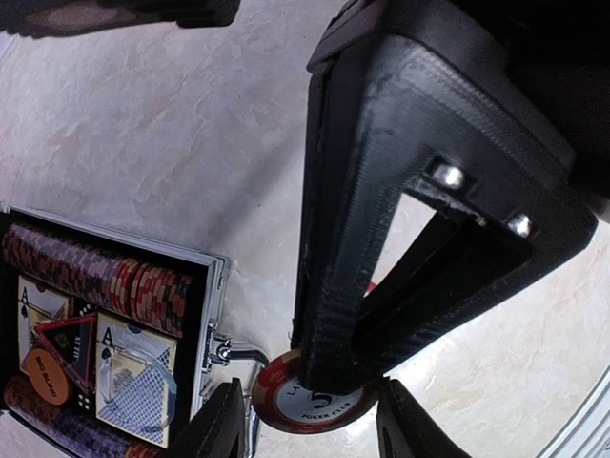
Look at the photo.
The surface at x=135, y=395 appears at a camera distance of 19.2 cm.
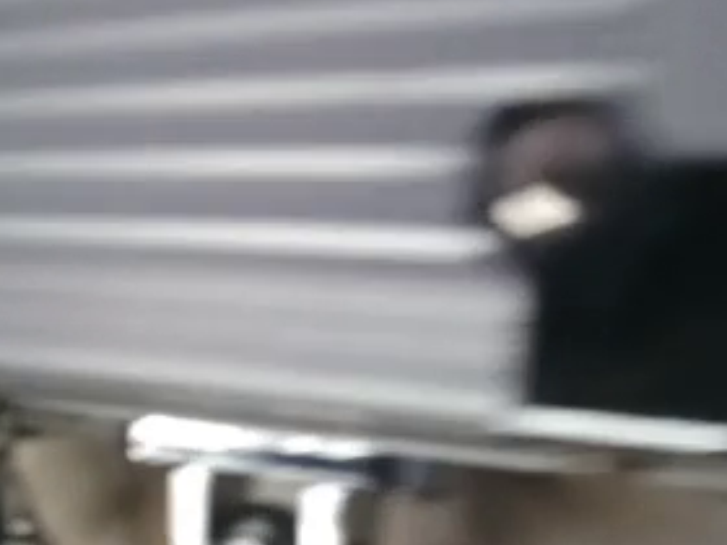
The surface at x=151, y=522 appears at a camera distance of 16.2 cm.
